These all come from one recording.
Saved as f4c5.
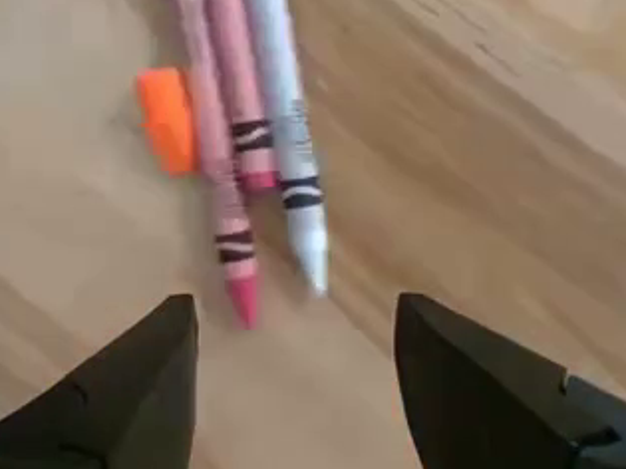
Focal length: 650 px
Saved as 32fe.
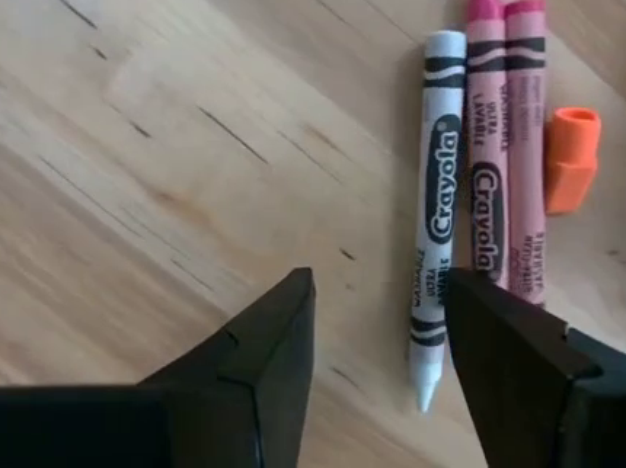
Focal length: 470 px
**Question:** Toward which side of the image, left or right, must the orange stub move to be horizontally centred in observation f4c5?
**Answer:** Right.

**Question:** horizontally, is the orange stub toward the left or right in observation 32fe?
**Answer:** Right.

